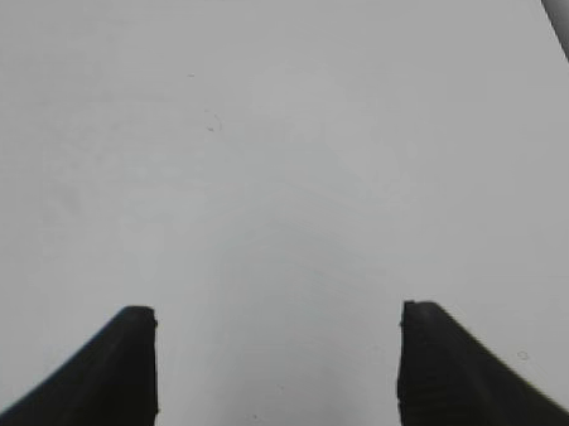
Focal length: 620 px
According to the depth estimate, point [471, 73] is 55 centimeters from the camera.
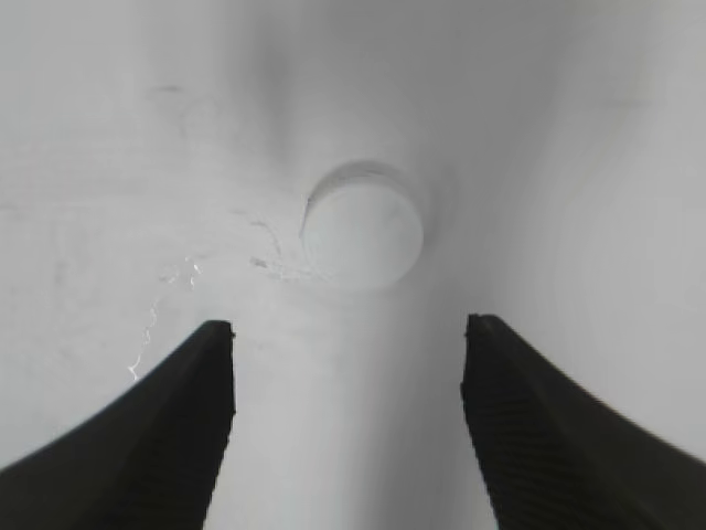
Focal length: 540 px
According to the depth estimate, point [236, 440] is 21 centimeters from the camera.
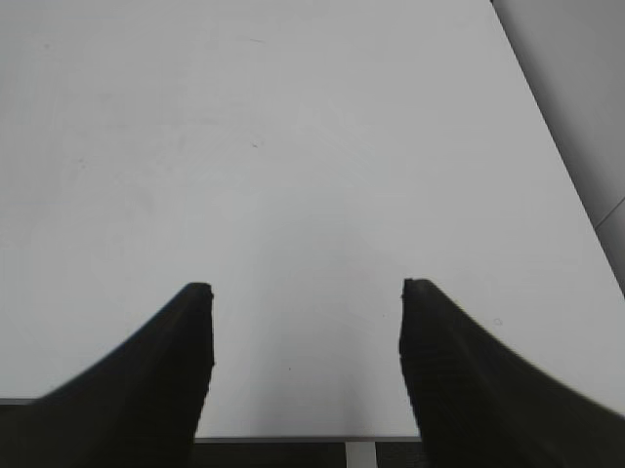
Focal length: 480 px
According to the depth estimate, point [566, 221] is 45 centimeters from the camera.
